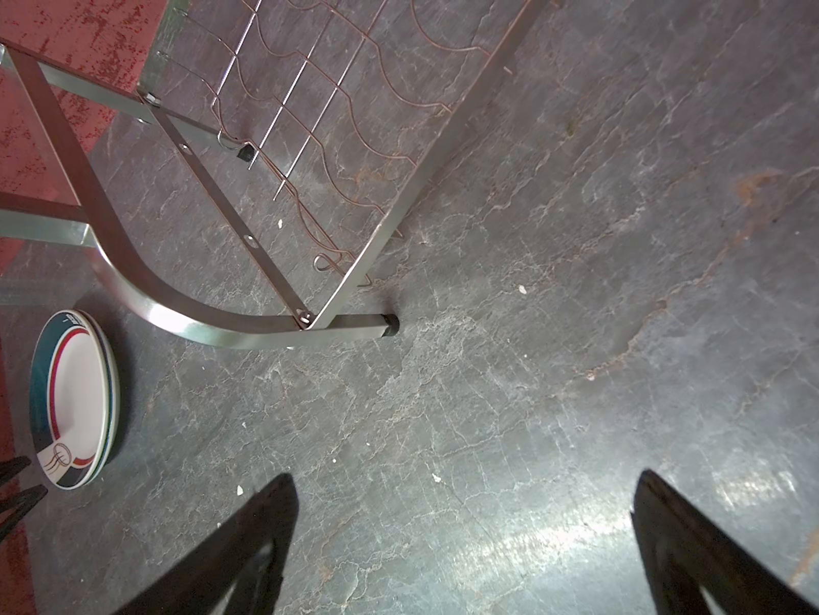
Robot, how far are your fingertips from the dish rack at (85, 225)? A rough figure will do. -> 19 cm
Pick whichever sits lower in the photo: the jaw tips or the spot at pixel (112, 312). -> the jaw tips
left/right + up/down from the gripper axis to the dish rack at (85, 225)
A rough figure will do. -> left by 16 cm / up by 5 cm
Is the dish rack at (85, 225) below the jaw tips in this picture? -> no
